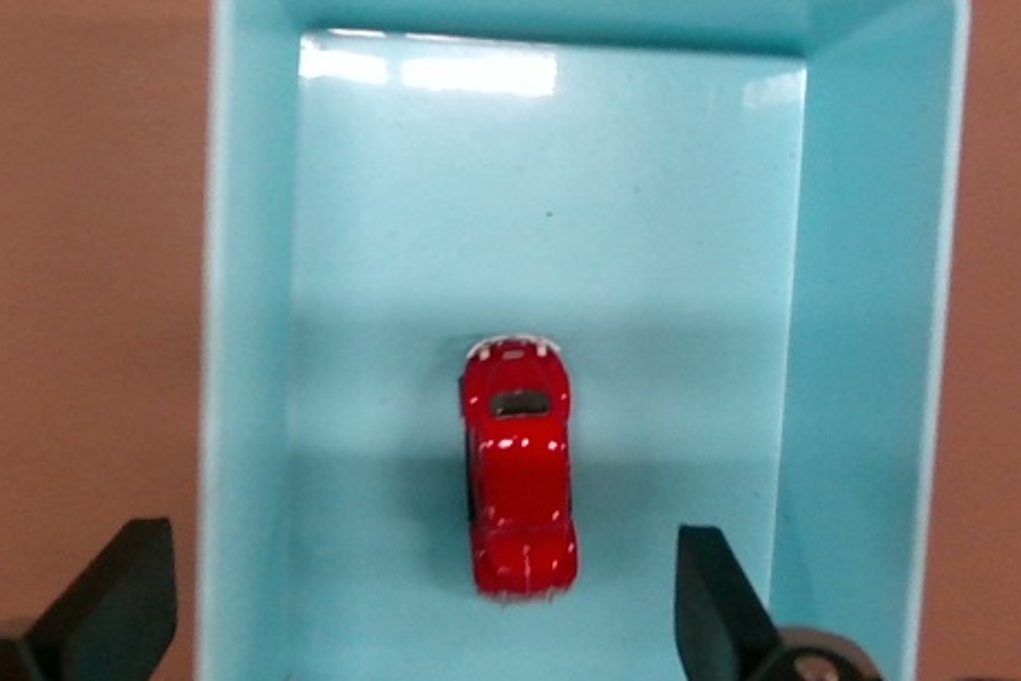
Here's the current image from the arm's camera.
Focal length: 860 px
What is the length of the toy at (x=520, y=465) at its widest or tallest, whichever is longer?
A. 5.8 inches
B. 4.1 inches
B.
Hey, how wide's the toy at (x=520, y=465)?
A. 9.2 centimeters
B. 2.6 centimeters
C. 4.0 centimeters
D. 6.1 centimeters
C.
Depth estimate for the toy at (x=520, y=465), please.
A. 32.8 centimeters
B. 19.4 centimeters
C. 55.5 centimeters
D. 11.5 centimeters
A.
